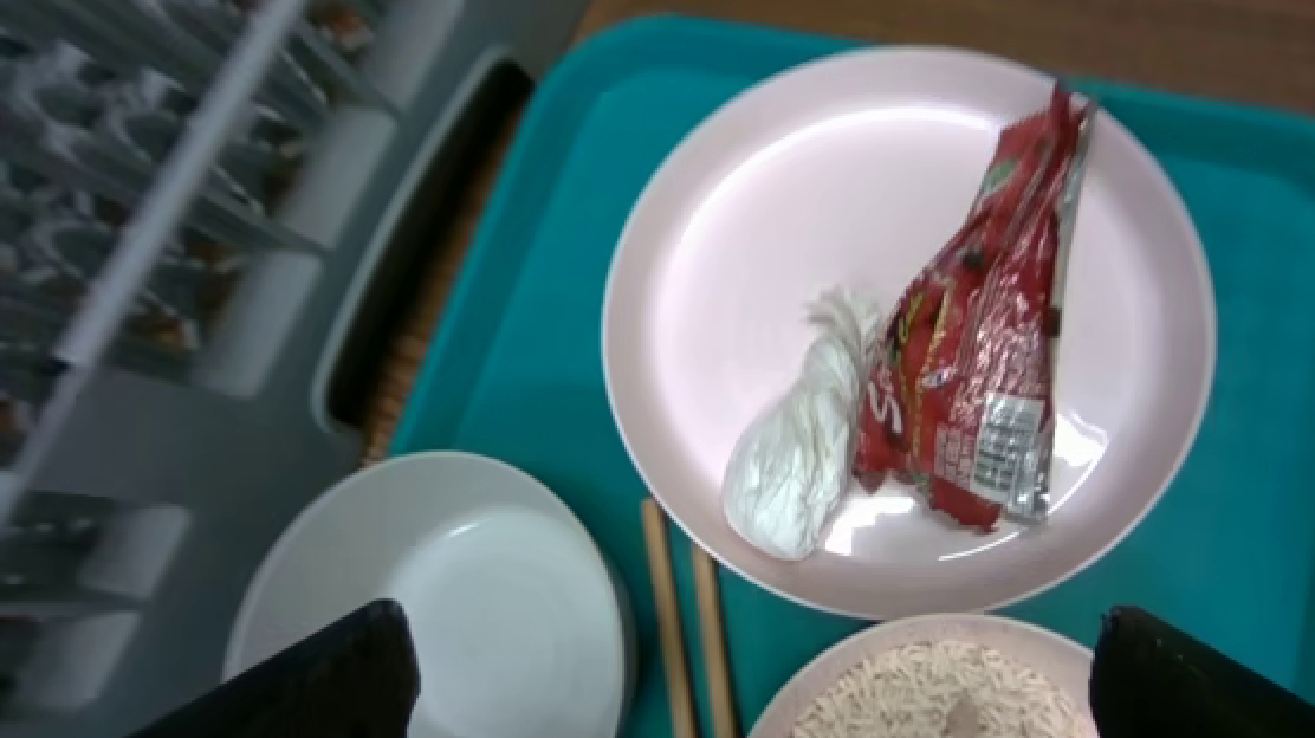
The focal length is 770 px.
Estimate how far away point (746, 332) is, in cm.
26.5
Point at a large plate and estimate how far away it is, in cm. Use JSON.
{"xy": [807, 199], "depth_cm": 27.1}
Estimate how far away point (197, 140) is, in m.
0.204
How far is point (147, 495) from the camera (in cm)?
21.5
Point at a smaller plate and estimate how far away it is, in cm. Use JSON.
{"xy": [438, 533], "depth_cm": 26.1}
